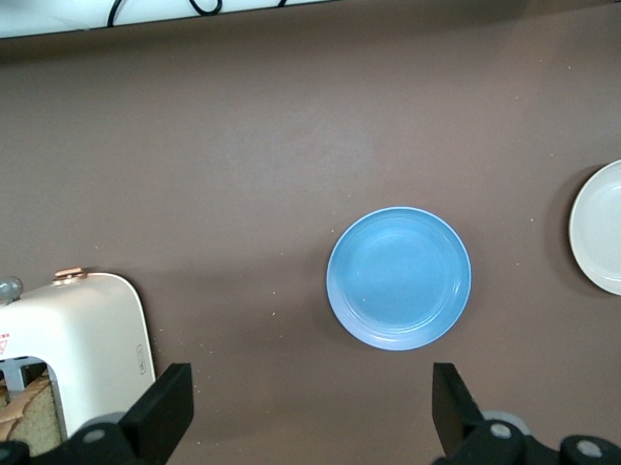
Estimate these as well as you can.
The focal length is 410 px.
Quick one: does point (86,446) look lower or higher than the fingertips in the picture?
In the picture, point (86,446) appears lower than the fingertips.
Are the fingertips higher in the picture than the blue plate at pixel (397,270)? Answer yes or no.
No.
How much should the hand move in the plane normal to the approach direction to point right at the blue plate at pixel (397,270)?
The sideways and vertical offset from the gripper's axis to the blue plate at pixel (397,270) is 9.0 cm right and 4.7 cm down.
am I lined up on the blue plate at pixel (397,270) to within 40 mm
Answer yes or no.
no
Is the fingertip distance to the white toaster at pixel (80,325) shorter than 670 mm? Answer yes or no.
yes
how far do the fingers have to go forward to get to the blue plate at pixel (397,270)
The forward distance from the fingertips along the gripper's pointing direction to the blue plate at pixel (397,270) is 40.2 cm.
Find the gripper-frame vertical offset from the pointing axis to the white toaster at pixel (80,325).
In the gripper's frame, the vertical correction needed to align with the white toaster at pixel (80,325) is 7.2 cm down.
